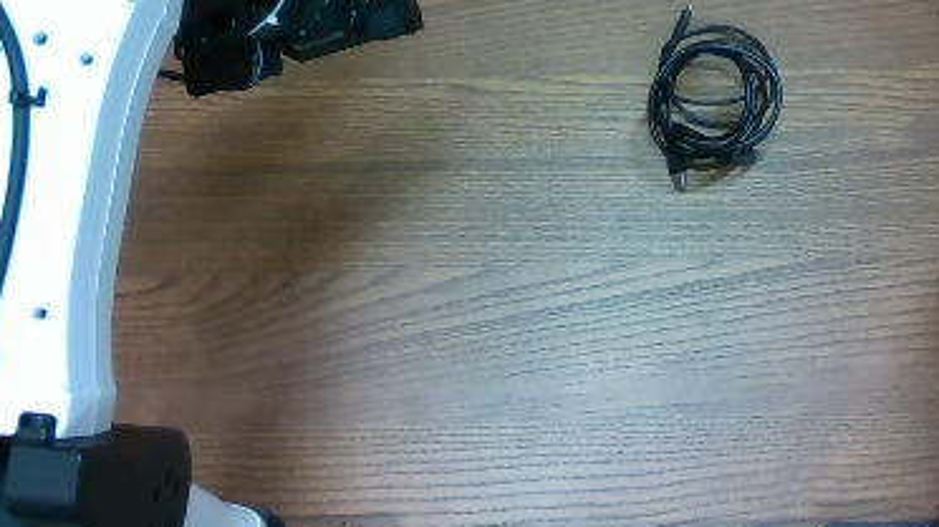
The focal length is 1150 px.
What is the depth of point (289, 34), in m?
0.60
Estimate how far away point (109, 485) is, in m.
0.41
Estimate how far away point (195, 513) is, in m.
0.58
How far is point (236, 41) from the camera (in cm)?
61.0
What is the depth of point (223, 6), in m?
0.56
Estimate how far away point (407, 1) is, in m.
0.61
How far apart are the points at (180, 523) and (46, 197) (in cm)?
16.7
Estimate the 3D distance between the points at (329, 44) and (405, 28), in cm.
4.0
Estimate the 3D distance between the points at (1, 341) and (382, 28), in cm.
26.2
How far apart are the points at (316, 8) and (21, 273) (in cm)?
23.2
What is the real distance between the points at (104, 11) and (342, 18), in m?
0.18
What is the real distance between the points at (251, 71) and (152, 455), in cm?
27.5
